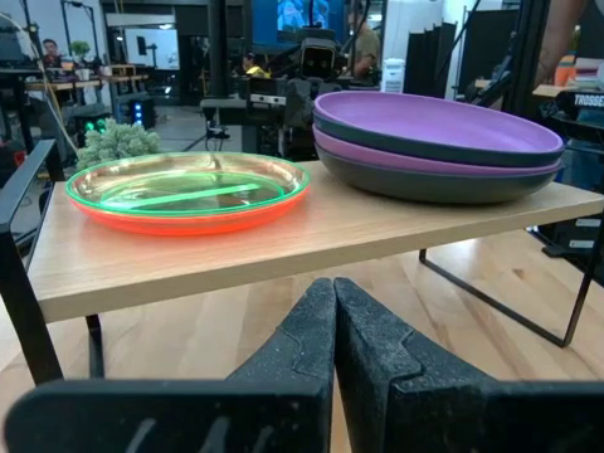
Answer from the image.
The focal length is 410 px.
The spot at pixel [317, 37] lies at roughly 63 centimetres from the camera.
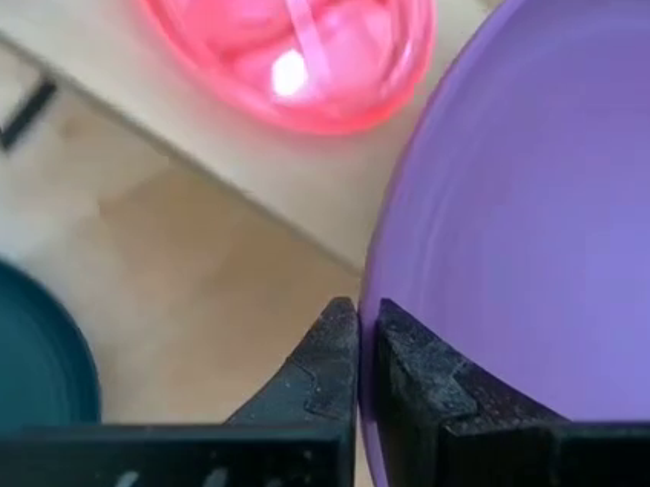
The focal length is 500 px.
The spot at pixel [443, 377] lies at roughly 7 centimetres from the camera.
